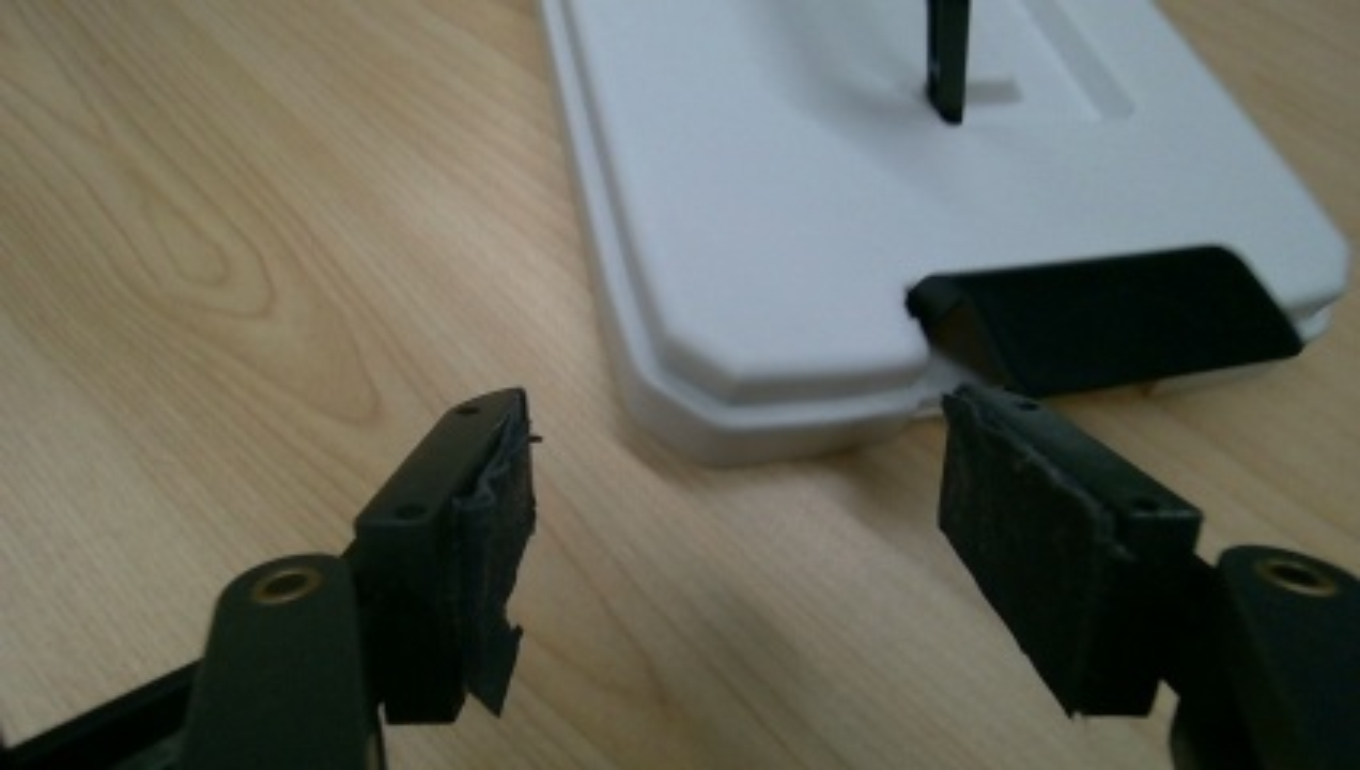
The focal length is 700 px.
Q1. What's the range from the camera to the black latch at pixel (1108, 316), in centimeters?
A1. 13.1 centimeters

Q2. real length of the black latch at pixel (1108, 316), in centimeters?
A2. 6.9 centimeters

